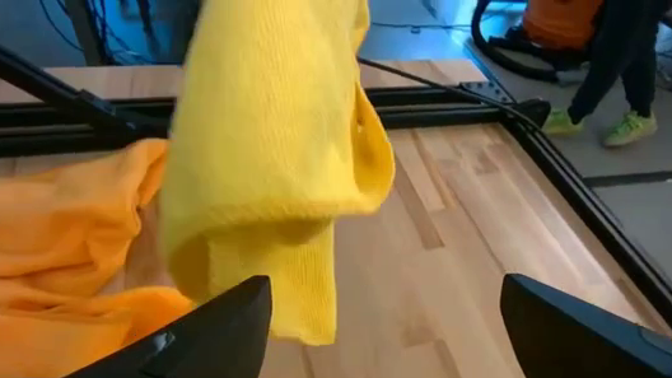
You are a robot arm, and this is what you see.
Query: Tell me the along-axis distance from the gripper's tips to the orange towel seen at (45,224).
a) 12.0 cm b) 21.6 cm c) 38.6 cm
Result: b
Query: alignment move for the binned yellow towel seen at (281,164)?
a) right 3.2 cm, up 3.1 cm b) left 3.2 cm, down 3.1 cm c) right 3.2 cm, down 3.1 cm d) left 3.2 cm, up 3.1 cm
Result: d
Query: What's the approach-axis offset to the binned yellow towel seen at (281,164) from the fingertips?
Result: 2.2 cm
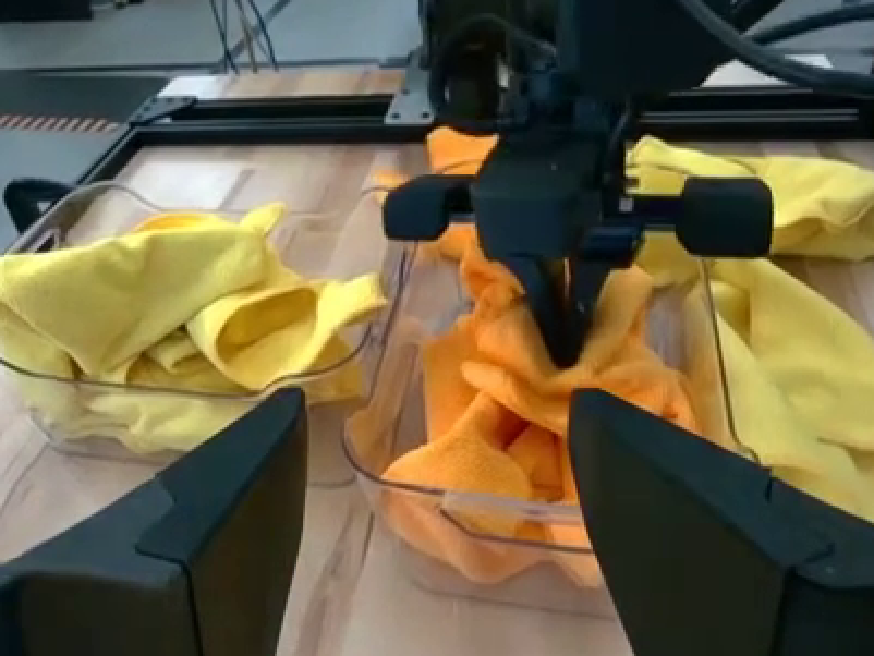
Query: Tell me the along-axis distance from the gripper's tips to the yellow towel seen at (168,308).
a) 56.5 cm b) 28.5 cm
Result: b
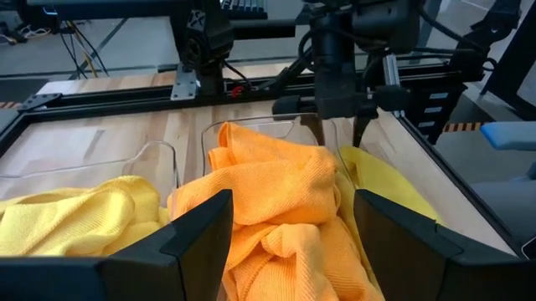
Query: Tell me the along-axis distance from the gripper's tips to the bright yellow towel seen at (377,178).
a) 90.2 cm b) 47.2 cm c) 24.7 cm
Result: c
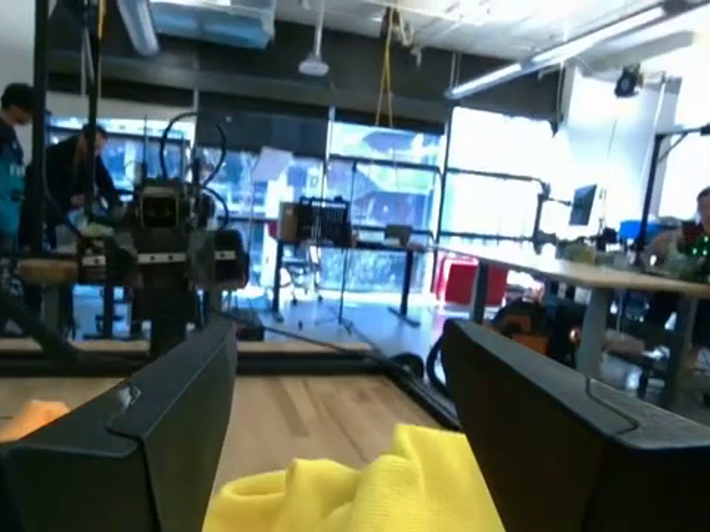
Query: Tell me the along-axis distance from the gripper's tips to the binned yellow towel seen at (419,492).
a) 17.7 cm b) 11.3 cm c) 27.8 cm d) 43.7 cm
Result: b
